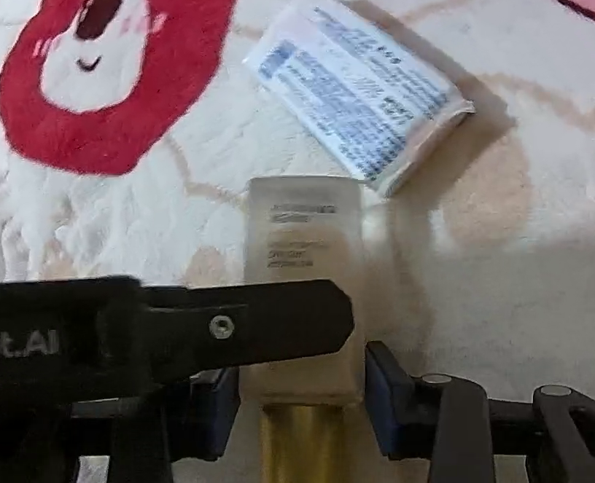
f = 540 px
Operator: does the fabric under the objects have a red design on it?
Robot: Yes, there's a red cartoon-like design at the top left.
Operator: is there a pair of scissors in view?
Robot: No, no scissors in view.
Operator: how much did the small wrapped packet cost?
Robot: Can't tell from the photo.
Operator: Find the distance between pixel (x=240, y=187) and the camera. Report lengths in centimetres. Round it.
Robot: The distance from the camera to pixel (x=240, y=187) is 20 centimeters.
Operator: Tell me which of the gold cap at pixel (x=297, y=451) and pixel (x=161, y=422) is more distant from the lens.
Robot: Between the gold cap at pixel (x=297, y=451) and pixel (x=161, y=422), the one lying at greater depth is the gold cap at pixel (x=297, y=451).
